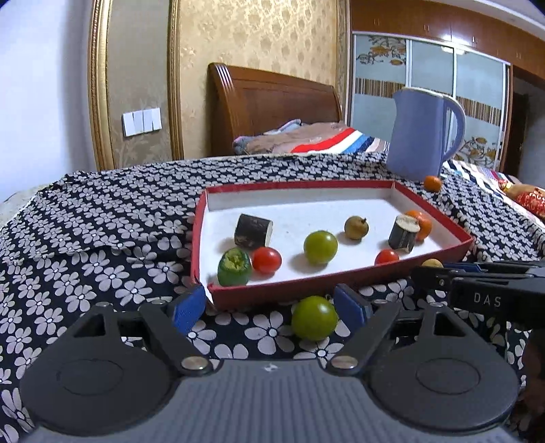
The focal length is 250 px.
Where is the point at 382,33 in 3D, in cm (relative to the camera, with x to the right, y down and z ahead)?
(155.1, -268.1, 252.8)

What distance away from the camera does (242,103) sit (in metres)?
1.226

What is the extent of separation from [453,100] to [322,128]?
1.259 meters

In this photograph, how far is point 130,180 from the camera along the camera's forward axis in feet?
1.558

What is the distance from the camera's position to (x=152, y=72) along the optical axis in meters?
0.798

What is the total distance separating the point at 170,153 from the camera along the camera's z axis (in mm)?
1022

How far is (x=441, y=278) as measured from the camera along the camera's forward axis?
153 mm

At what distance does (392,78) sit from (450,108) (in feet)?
10.411

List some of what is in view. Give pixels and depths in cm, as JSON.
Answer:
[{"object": "green tomato", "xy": [315, 318], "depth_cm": 17.1}]

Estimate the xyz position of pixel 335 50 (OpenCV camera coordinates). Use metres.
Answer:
(0.733, -1.999, 2.322)

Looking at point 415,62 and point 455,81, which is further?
point 415,62

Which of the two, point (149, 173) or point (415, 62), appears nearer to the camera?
point (149, 173)

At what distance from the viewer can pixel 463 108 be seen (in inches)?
93.77

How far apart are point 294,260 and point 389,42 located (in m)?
3.856

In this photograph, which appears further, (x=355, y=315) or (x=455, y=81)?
(x=455, y=81)

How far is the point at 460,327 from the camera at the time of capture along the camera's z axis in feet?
0.217

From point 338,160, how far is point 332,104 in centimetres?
208.5

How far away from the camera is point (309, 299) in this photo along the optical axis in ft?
0.597
